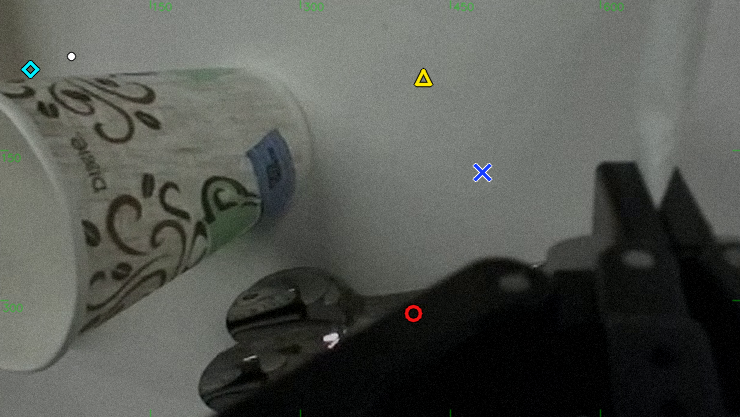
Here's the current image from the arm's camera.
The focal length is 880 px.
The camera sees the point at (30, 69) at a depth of 424 mm.
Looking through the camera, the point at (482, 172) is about 302 mm away.
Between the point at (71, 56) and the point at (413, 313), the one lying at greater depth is the point at (71, 56).
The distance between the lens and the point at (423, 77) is 305 mm.
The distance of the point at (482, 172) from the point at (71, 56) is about 207 mm.
